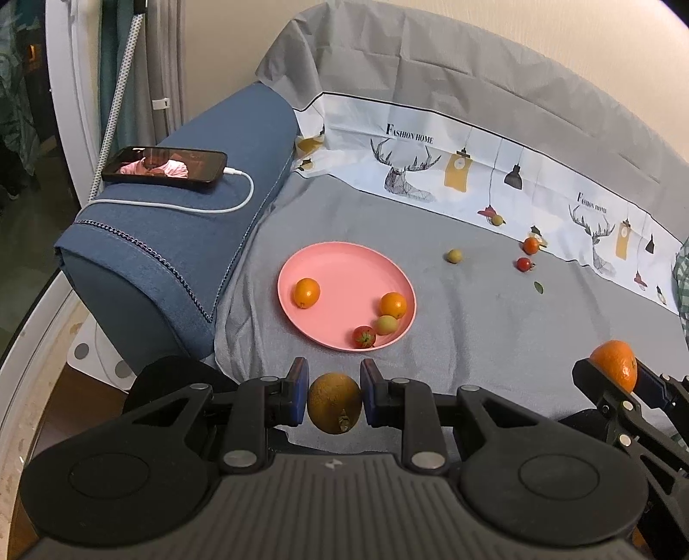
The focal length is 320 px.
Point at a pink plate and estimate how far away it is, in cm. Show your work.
Pixel: (352, 275)
Opposite edges: (284, 265), (409, 328)
Size in pixels = √((409 - 284)² + (328 - 265)²) = 140 px
True size ≈ 20.0 cm
Distance = focal length × true size / size in pixels = 320 × 20.0 / 140 = 45.7 cm
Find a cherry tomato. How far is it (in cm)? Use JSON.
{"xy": [364, 335], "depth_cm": 40.2}
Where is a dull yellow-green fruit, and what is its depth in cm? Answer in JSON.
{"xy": [333, 403], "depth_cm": 12.7}
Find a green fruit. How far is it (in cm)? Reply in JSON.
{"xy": [386, 325], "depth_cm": 42.7}
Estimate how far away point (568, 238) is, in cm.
70.0
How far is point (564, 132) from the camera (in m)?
0.647
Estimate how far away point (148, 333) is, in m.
0.311
